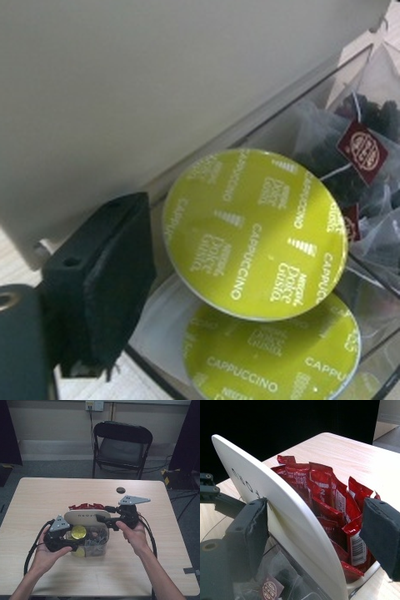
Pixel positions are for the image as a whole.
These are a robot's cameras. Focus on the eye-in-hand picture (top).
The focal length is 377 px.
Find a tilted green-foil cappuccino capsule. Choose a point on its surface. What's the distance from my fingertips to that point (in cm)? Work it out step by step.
Where the fingertips would meet: at (273, 217), depth: about 11.4 cm
Tilted green-foil cappuccino capsule: at (255, 233), depth: about 8.7 cm
Forward = object depth - fingertip depth = 8.7 - 11.4 = -2.7 cm
Right of the fingertips: about -0.6 cm
Down from the fingertips: about 0.2 cm
Straight-line distance = sqrt(forward^2 + right^2 + down^2) = sqrt((-2.7)^2 + (-0.6)^2 + 0.2^2) = 2.8 cm
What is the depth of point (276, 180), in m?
0.10
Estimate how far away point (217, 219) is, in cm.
8.9
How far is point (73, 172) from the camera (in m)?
0.09
